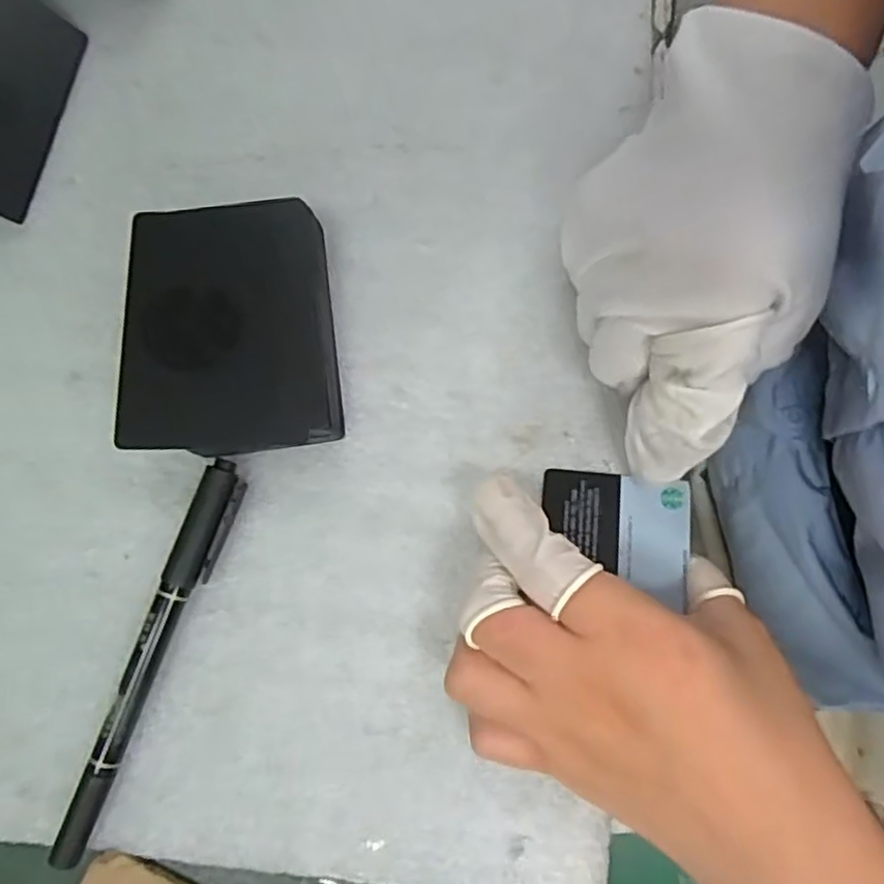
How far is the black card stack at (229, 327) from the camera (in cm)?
24.5
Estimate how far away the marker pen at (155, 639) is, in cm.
23.1
